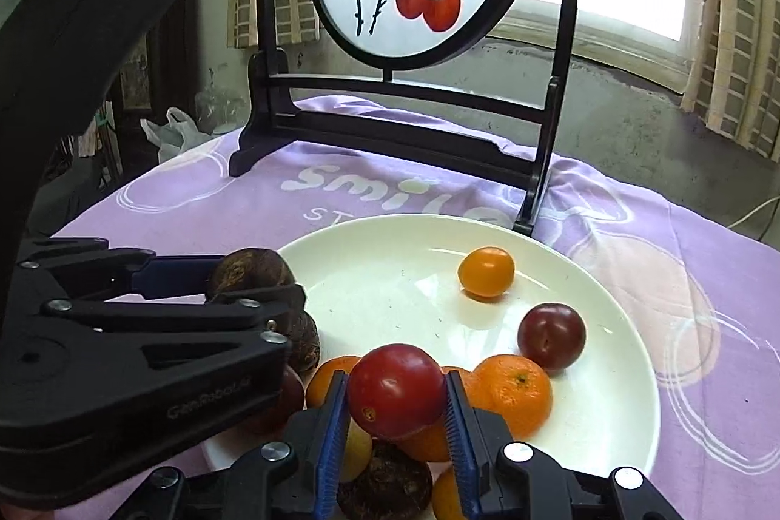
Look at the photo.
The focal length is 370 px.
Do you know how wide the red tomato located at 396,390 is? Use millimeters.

About 29 mm.

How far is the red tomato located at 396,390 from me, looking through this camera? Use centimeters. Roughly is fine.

About 10 cm.

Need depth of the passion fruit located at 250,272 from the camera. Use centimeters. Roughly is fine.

15 cm.

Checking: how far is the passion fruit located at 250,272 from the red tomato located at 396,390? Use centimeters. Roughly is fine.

Just about 9 cm.

